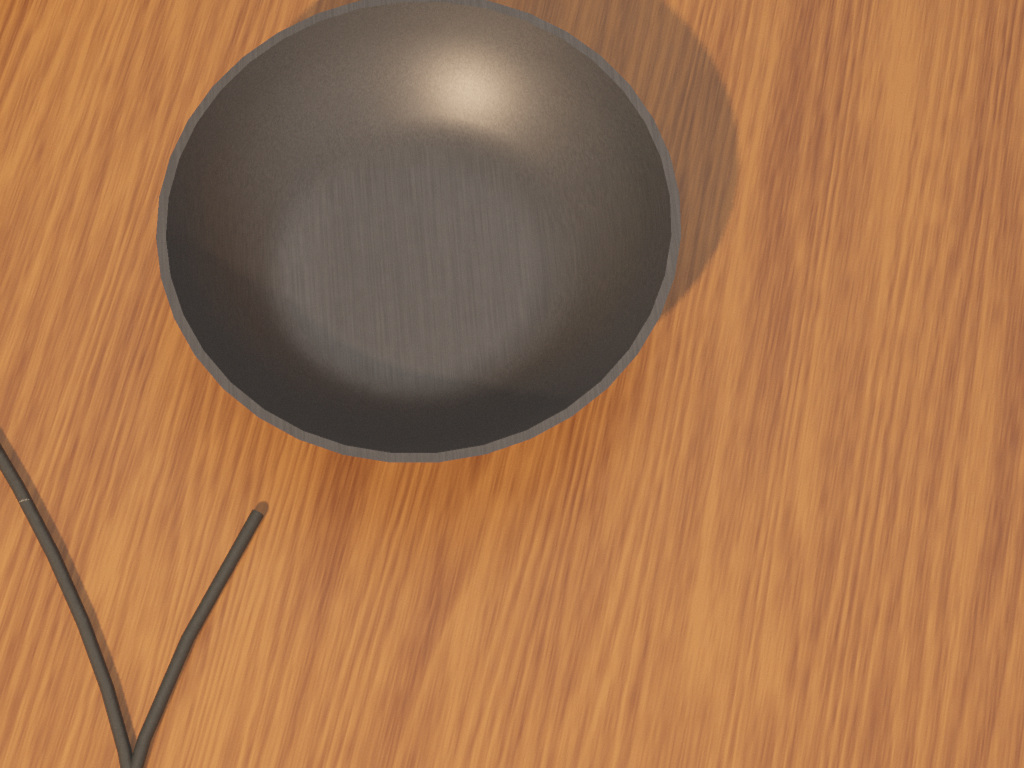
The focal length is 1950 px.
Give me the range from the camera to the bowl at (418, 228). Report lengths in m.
It's roughly 0.639 m from the lens.
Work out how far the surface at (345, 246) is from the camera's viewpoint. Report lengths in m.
0.637 m, roughly.
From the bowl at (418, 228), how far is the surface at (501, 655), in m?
0.144 m
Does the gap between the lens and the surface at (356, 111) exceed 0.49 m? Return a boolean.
True
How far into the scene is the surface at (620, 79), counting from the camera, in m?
0.620 m from the camera.
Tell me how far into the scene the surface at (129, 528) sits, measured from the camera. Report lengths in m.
It's about 0.605 m away.
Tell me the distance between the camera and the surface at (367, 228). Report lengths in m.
Maybe 0.639 m.
